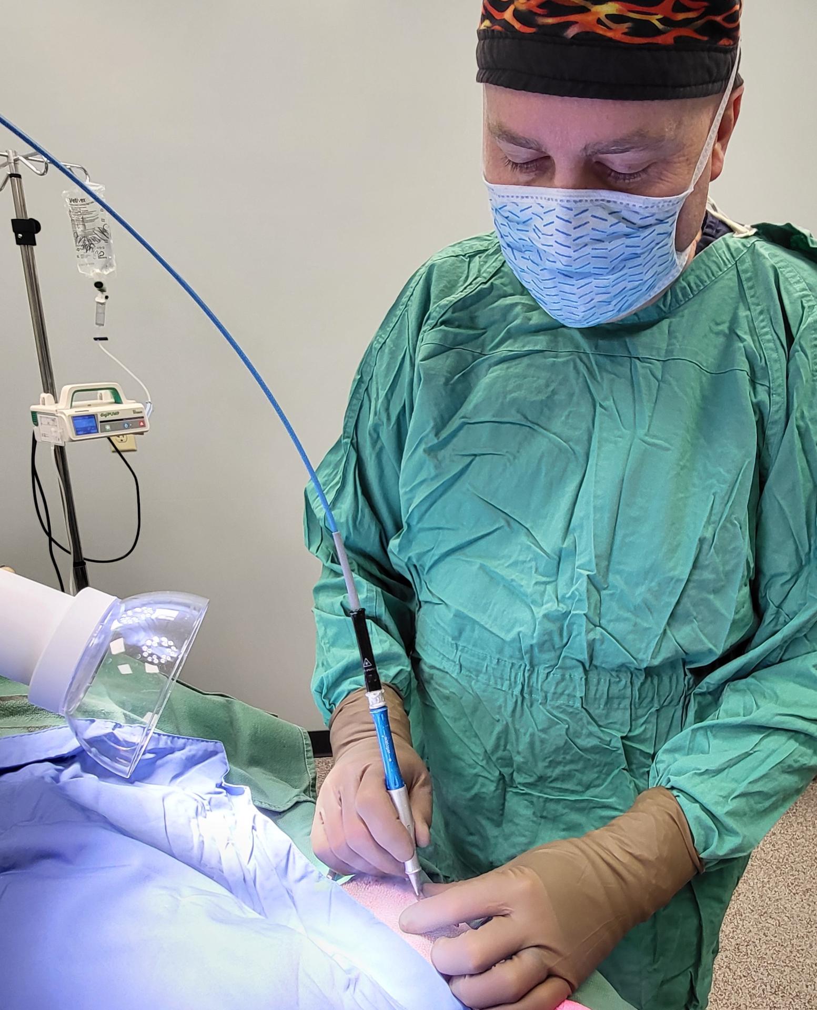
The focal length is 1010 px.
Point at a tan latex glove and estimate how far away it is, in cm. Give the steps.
Pixel: (364, 794)
Edge pixels: (364, 872), (387, 687)
Apparent size = sqrt((387 - 364)^2 + (872 - 687)^2) = 186 px
Real size: about 16.5 cm
Depth = focal length * real size / apparent size = 1010 * 16.5 / 186 = 89.6 cm
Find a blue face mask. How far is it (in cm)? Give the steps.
Pixel: (594, 243)
Edge pixels: (511, 268), (701, 175)
Apparent size = sqrt((701 - 511)^2 + (268 - 175)^2) = 212 px
Real size: about 17.6 cm
Depth = focal length * real size / apparent size = 1010 * 17.6 / 212 = 83.8 cm
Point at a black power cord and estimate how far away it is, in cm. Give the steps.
Pixel: (48, 515)
Edge pixels: (31, 436), (62, 592)
Apparent size = sqrt((62 - 31)^2 + (592 - 436)^2) = 159 px
Real size: about 29.4 cm
Depth = focal length * real size / apparent size = 1010 * 29.4 / 159 = 186.8 cm
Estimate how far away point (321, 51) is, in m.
1.819
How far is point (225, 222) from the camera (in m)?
1.882
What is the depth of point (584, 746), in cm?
88.4
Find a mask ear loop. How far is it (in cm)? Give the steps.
Pixel: (715, 124)
Edge pixels: (691, 192), (739, 44)
Apparent size = sqrt((739 - 691)^2 + (192 - 44)^2) = 156 px
Real size: about 12.4 cm
Depth = focal length * real size / apparent size = 1010 * 12.4 / 156 = 80.3 cm
